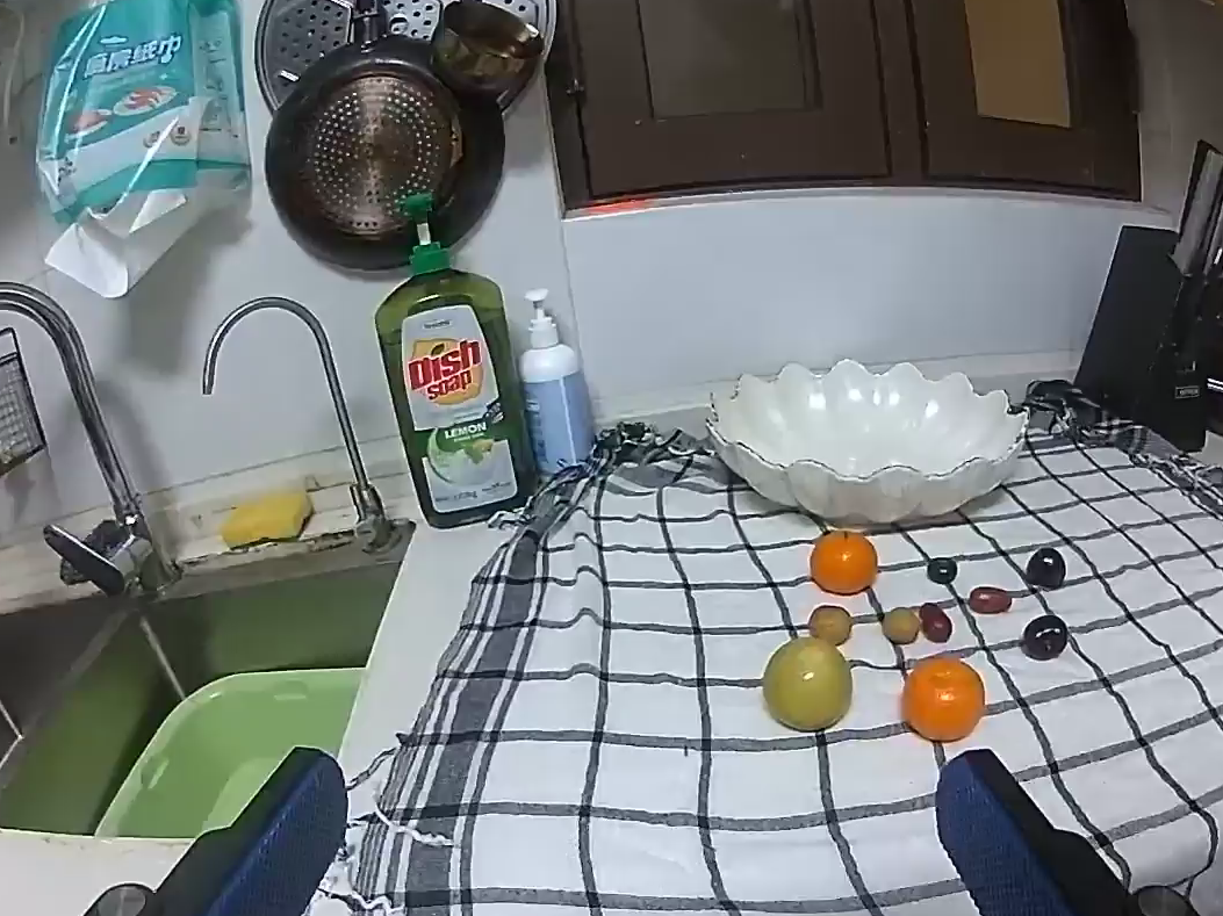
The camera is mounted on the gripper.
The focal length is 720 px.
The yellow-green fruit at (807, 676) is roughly 47 mm across.
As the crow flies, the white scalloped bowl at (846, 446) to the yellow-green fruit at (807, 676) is 378 mm.
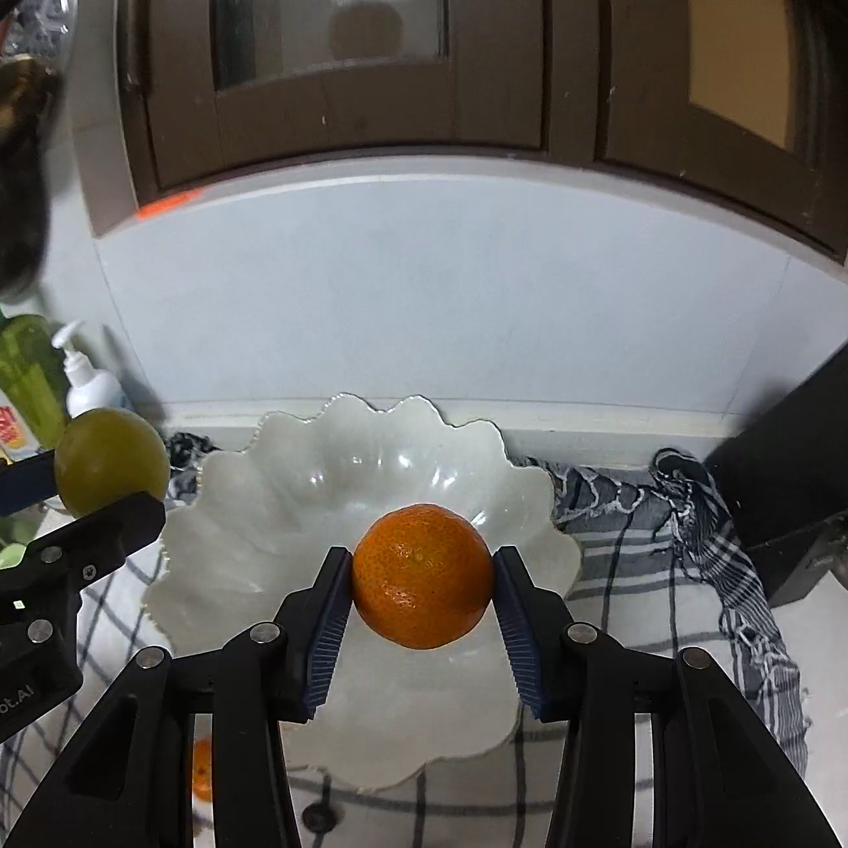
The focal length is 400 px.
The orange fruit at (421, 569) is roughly 41 mm across.
